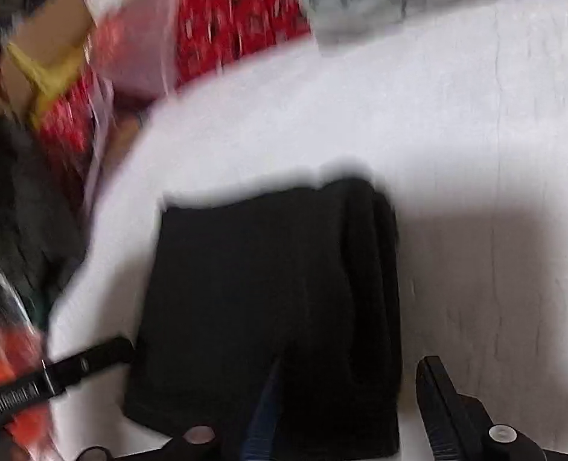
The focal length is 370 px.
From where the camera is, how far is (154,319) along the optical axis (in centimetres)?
22.2

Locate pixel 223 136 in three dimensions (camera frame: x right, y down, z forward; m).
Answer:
(-0.069, -0.105, 0.399)

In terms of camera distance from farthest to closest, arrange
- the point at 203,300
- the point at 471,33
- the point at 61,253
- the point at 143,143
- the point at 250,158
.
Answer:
1. the point at 143,143
2. the point at 61,253
3. the point at 250,158
4. the point at 471,33
5. the point at 203,300

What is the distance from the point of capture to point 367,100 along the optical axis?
26.7 centimetres

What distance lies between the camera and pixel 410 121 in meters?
0.225

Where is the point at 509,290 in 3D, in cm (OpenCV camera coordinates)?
(9.5, 2.4, 13.4)

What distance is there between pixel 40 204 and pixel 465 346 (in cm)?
65.9

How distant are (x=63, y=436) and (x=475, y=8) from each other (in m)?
0.646

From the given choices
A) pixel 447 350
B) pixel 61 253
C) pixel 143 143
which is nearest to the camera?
pixel 447 350

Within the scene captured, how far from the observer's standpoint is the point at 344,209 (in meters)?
0.148

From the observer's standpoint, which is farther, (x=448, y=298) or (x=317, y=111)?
(x=317, y=111)

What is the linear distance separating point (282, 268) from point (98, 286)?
36.4 centimetres

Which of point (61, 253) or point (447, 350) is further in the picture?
point (61, 253)

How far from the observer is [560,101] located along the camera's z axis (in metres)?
0.159

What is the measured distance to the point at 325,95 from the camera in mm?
308

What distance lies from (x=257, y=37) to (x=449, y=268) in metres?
0.508

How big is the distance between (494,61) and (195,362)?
0.875 ft

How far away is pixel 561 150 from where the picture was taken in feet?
0.480

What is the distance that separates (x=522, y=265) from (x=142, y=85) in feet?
2.297

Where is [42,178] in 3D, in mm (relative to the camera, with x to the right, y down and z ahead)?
(-471, -110, 601)

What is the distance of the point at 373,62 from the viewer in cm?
29.6

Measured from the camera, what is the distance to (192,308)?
0.649 feet

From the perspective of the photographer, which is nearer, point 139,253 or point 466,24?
point 466,24
